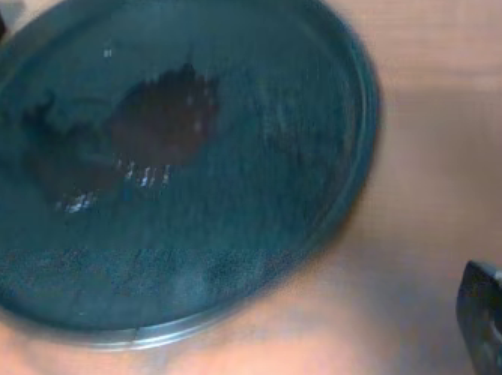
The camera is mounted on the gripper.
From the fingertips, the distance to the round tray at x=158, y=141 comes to 29.6 centimeters.
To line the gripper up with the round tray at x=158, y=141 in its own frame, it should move 3.7 centimeters to the left and 9.6 centimeters down.
